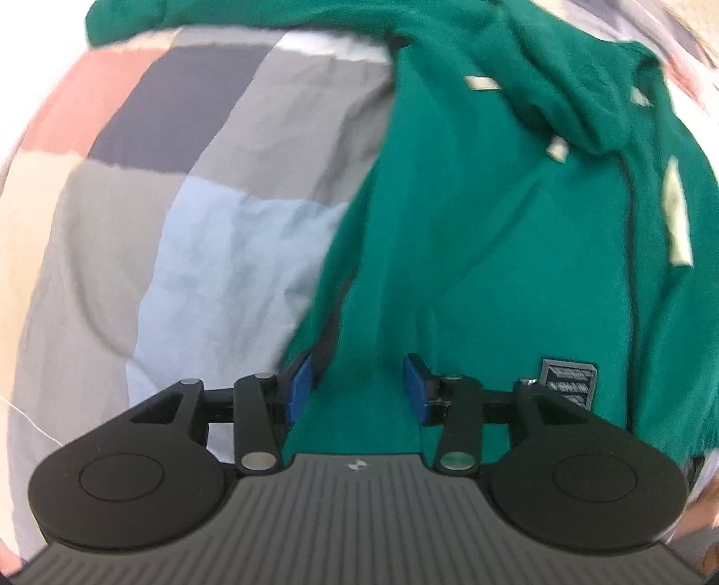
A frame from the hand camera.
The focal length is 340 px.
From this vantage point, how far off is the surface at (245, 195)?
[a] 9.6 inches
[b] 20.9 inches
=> [a]
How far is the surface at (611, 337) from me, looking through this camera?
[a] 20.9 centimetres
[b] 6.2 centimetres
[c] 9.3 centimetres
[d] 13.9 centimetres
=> [a]
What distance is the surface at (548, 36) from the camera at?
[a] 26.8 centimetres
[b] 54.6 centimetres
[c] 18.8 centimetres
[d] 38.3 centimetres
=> [a]
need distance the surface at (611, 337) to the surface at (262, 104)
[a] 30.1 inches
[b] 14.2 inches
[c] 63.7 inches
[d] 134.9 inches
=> [b]
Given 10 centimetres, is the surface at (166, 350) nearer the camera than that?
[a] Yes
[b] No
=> [b]
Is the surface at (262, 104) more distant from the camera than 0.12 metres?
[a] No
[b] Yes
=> [b]
